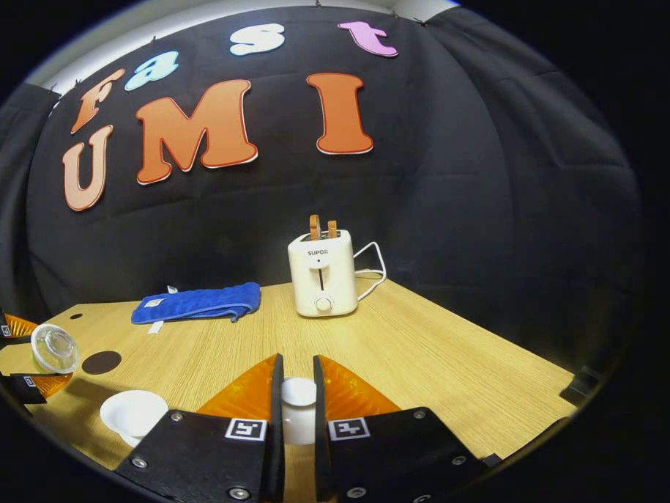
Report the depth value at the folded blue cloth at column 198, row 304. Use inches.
about 18.8 inches
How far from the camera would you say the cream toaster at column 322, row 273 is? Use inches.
about 16.8 inches
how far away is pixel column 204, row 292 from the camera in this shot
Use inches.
about 21.6 inches
